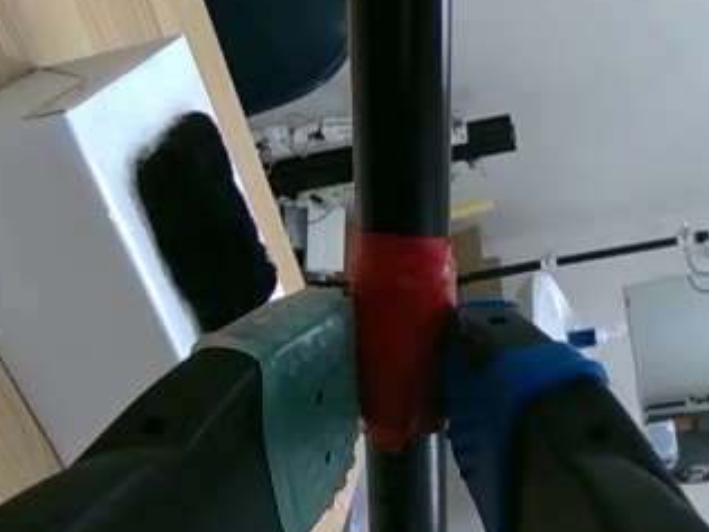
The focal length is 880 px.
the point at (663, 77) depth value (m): 2.12
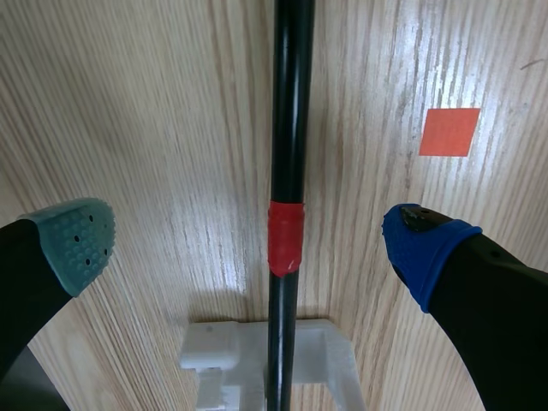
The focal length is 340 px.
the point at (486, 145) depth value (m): 0.13
